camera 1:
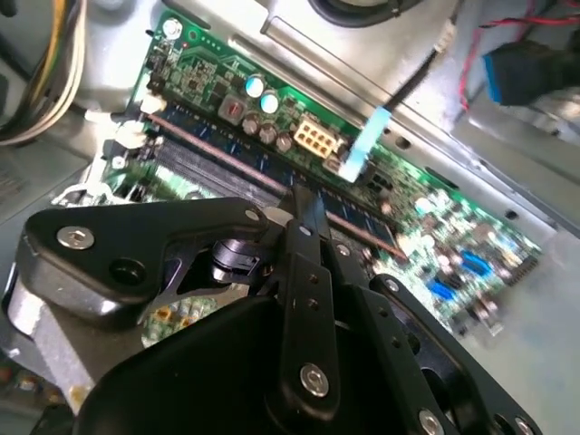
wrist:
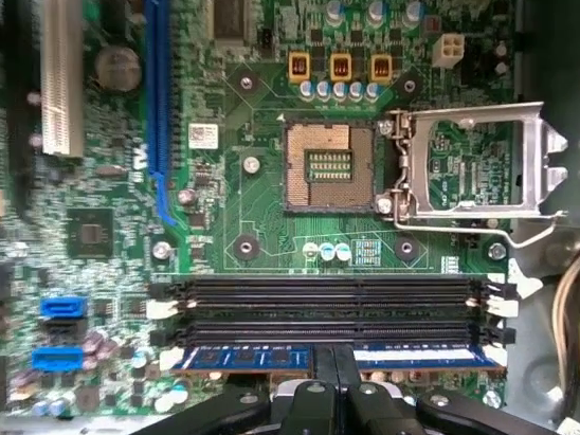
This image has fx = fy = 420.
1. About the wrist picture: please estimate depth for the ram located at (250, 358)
17.8 cm
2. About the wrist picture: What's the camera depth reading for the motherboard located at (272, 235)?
19.5 cm
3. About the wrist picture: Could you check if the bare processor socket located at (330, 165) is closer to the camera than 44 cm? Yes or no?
Yes
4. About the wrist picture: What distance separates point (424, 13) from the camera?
19.1 cm
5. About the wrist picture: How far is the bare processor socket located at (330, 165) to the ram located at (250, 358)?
9.3 cm
